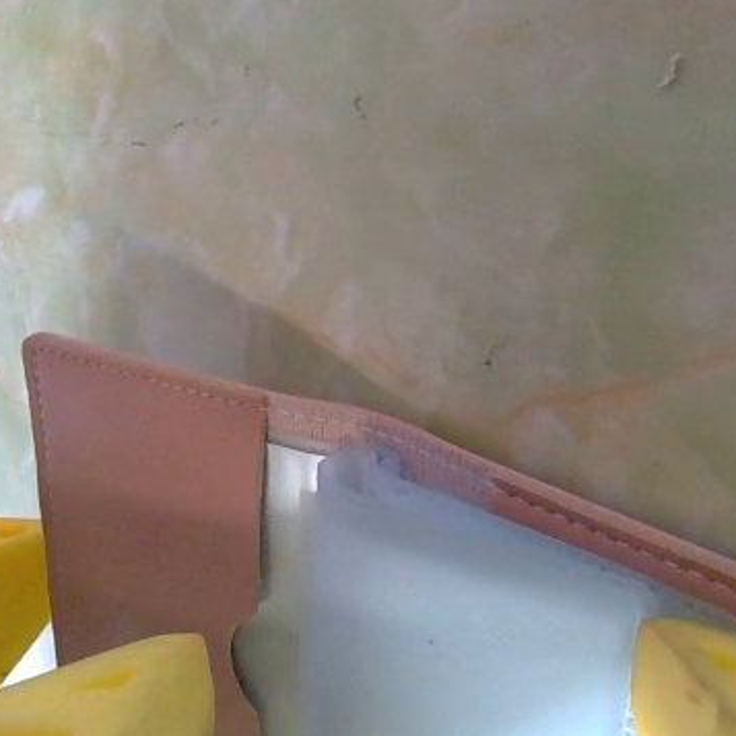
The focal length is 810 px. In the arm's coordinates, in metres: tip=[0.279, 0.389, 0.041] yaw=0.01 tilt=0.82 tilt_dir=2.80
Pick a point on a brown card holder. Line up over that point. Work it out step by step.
Brown card holder: at (149, 450)
Where the gripper would land: (500, 618)
Gap right in the picture ≈ -0.073 m
Gap up in the picture ≈ 0.010 m
Picture right, in the arm's axes = (cos(yaw), sin(yaw)) = (cos(0.01), sin(0.01)) = (1.000, 0.010)
Picture up, in the arm's axes = (-sin(yaw), cos(yaw)) = (-0.010, 1.000)
Move = gap right × picture right + gap up × picture up = -0.073 × (1.000, 0.010) + 0.010 × (-0.010, 1.000) = (-0.073, 0.009) m
New position = tip + move = (0.279, 0.389) + (-0.073, 0.009) = (0.206, 0.398) m
Length of the move = √((-0.073)² + 0.009²) = 0.074 m
Lined up already (within 0.02 m)? 0.074 ≥ 0.02, so no
